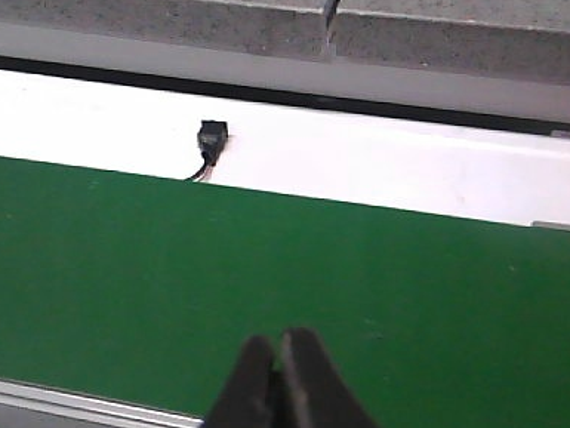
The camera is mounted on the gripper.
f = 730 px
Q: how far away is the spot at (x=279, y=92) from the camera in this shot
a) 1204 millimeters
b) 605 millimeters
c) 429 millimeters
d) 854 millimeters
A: b) 605 millimeters
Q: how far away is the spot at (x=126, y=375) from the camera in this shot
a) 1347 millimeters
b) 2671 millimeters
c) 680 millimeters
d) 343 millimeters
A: d) 343 millimeters
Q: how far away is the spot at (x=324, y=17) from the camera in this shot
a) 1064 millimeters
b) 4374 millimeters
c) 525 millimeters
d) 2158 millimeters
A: c) 525 millimeters
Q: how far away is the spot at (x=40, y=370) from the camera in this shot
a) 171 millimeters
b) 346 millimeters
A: b) 346 millimeters
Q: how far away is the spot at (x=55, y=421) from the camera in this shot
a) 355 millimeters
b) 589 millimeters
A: a) 355 millimeters
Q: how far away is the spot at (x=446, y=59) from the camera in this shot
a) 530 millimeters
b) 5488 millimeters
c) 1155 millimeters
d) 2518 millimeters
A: a) 530 millimeters
